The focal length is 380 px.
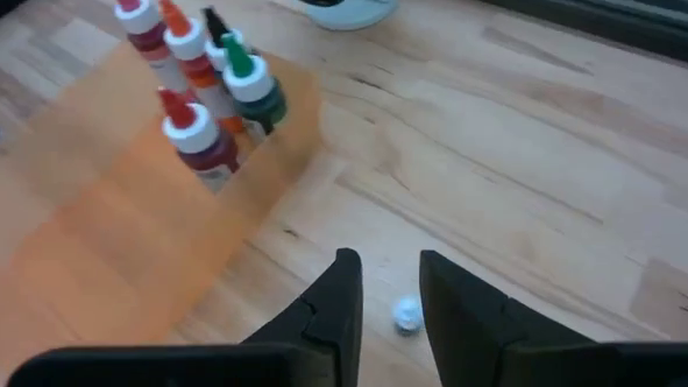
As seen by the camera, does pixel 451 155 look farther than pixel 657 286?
Yes

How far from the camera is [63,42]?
1.487 ft

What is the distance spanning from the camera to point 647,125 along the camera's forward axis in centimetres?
28.3

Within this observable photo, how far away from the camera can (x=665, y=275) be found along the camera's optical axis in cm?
23.1

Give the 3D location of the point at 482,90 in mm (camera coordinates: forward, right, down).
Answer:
(324, 120, -89)

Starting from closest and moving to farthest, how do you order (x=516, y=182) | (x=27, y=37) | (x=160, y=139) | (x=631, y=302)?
(x=631, y=302) < (x=516, y=182) < (x=160, y=139) < (x=27, y=37)

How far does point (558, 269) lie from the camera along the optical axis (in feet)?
0.798

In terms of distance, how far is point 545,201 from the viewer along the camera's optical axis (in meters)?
0.267

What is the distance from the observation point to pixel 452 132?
308 mm

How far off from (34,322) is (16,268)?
0.055 m

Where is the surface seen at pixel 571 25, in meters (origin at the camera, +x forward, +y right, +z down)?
(0.342, 0.210, -0.156)

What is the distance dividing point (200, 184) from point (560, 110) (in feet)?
0.997

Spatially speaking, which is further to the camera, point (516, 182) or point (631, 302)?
point (516, 182)

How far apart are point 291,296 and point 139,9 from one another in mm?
239

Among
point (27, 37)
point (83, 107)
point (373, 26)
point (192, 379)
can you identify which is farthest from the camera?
point (27, 37)

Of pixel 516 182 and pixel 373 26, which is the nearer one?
pixel 516 182

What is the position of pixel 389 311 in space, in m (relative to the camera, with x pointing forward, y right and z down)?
(0.248, 0.030, 0.078)

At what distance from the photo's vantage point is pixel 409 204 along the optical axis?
0.283m

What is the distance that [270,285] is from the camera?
27.0 cm

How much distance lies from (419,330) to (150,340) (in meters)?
0.181

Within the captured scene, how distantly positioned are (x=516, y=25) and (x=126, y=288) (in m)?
0.408

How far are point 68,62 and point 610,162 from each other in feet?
1.801

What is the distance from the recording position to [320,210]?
292 millimetres
